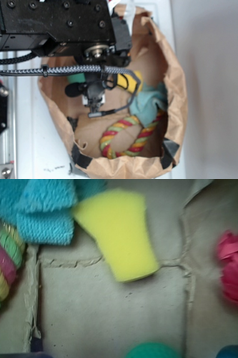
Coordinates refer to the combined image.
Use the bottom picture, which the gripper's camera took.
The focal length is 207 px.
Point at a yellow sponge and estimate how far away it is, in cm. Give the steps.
Location: (119, 234)
Edges: (103, 192), (132, 279)
Apparent size = √((132 − 103)² + (279 − 192)²) = 92 px
True size ≈ 5.4 cm
Distance from the camera = focal length × true size / apparent size = 207 × 5.4 / 92 = 12.2 cm
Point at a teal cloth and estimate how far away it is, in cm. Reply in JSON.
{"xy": [35, 191], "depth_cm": 10.2}
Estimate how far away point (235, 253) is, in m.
0.12
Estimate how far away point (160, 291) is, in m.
0.15
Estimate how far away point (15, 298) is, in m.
0.14
